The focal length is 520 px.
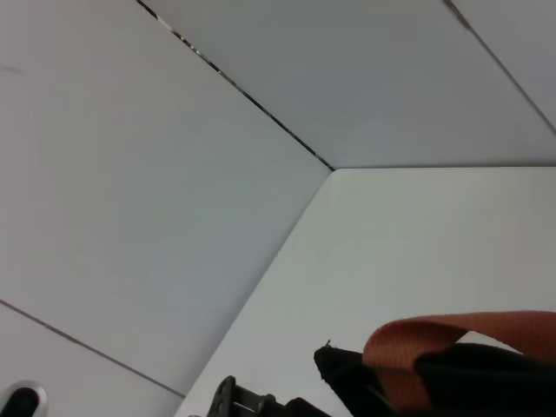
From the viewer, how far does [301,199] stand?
31.52 inches

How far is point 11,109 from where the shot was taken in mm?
624

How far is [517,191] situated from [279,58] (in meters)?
0.29

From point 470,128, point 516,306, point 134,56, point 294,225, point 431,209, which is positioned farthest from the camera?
point 294,225

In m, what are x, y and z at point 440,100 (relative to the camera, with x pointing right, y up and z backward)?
(0.146, 0.102, -0.492)

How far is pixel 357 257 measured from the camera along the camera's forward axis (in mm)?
622

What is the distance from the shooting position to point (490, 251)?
0.47m

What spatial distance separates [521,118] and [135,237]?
1.584ft

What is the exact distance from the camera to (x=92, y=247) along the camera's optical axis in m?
0.68

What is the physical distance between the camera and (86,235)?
2.204ft

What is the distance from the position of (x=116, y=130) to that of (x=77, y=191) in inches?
3.58

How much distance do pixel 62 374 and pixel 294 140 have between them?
44.6 cm

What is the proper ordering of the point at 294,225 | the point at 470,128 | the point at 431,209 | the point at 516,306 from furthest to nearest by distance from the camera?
1. the point at 294,225
2. the point at 431,209
3. the point at 470,128
4. the point at 516,306

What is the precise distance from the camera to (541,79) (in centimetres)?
39.5

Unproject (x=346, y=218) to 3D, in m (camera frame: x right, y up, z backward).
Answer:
(0.083, -0.011, -0.696)

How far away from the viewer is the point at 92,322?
0.69m

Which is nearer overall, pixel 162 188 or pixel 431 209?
pixel 431 209

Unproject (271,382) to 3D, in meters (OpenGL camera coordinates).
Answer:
(-0.014, -0.197, -0.601)

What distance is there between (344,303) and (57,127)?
40.4cm

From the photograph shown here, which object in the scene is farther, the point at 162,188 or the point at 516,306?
the point at 162,188

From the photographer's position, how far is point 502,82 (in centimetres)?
42.2

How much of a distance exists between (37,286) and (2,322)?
0.188ft

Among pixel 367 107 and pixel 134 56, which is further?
pixel 134 56
